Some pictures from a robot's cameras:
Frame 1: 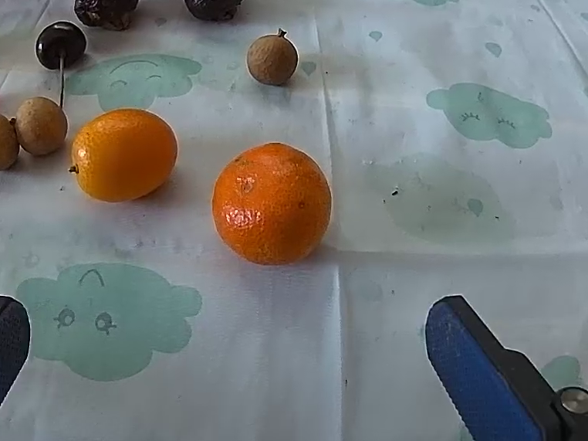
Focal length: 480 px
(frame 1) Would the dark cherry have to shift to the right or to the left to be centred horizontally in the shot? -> Right.
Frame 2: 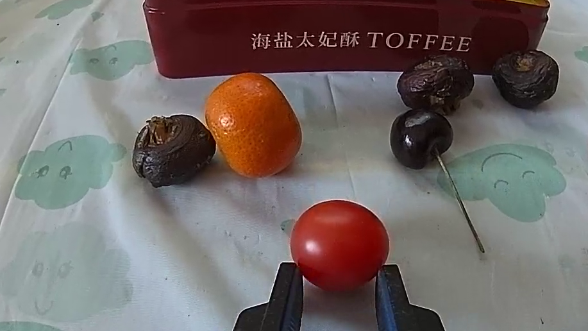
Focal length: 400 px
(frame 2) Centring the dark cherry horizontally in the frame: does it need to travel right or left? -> Left.
